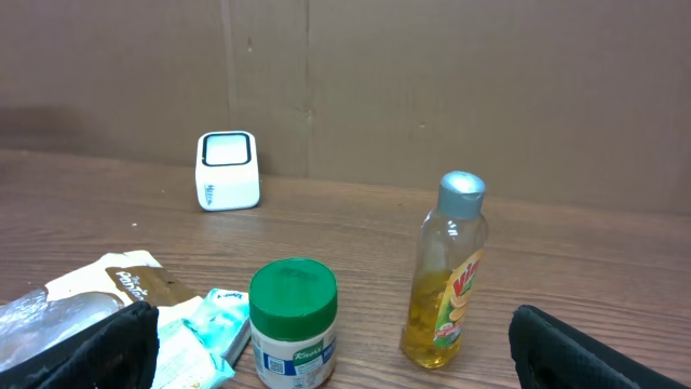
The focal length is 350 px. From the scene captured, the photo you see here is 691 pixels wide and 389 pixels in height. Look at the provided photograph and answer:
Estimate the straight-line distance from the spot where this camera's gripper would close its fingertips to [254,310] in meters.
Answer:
0.17

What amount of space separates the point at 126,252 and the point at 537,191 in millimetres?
615

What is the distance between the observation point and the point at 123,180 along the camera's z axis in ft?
2.01

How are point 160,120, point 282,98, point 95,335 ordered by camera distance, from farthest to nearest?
point 160,120 → point 282,98 → point 95,335

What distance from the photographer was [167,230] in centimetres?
47.2

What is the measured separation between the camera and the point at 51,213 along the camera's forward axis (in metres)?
0.50

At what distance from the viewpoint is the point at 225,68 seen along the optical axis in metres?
0.60

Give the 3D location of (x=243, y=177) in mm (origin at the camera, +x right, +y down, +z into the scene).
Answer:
(-146, -22, 516)

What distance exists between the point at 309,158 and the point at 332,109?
0.10m

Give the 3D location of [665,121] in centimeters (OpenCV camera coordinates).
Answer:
(47.0, -10.4, 50.5)

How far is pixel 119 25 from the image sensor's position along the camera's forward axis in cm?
60.2

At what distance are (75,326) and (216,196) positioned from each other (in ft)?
0.84

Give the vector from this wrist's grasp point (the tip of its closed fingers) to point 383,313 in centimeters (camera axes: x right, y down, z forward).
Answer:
(4.2, 8.6, 25.5)

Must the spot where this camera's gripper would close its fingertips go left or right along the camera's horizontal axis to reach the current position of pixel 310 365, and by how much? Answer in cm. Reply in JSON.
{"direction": "left", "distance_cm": 2.3}

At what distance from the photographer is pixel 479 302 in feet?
1.21

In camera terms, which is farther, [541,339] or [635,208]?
[635,208]

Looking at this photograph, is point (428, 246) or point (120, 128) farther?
point (120, 128)

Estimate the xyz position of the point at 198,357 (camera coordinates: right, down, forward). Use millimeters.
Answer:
(-106, 121, 256)

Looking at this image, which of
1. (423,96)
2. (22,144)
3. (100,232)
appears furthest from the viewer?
(22,144)

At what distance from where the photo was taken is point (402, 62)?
54.0cm

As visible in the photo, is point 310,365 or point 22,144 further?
point 22,144

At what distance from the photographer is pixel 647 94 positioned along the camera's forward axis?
19.50 inches

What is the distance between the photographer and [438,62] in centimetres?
53.0

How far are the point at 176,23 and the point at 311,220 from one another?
0.41 m

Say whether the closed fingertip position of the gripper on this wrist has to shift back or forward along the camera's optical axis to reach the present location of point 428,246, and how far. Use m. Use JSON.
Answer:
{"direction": "forward", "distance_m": 0.164}

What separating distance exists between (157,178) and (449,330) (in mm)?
562

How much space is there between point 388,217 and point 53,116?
708mm
